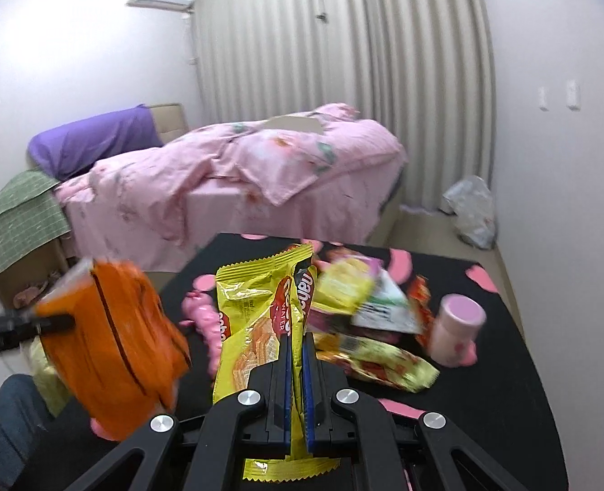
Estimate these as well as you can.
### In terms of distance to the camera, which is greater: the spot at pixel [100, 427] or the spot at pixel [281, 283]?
spot at pixel [100, 427]

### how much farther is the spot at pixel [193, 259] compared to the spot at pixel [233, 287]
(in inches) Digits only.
12.6

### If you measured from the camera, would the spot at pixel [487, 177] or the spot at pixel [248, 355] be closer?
spot at pixel [248, 355]

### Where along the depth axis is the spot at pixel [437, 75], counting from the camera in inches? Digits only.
65.8

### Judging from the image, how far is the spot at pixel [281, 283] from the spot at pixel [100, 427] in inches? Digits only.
9.5

